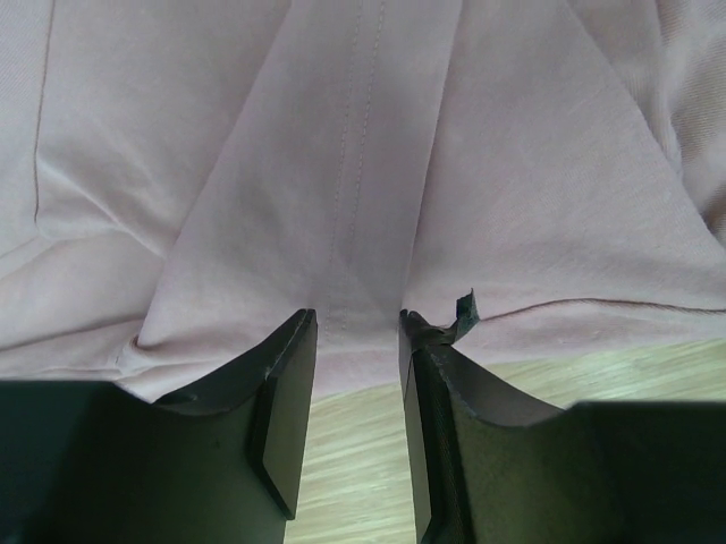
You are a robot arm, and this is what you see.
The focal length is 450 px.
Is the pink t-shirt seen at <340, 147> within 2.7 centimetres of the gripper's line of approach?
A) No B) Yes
A) No
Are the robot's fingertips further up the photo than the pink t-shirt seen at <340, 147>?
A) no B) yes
A) no
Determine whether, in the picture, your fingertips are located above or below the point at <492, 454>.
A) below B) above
B) above
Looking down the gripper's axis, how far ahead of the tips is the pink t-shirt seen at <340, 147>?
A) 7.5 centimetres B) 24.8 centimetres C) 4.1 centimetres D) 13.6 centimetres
C) 4.1 centimetres
